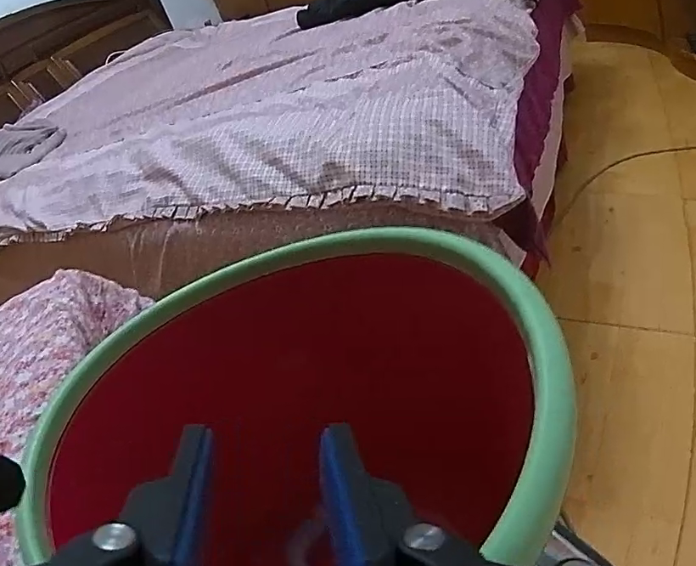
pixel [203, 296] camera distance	0.299 m
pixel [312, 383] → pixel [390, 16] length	1.096 m
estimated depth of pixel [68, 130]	1.592 m
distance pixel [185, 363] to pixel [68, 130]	1.671 m
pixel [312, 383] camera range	0.329 m
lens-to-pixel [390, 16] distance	1.152 m
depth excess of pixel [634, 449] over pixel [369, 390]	0.384 m
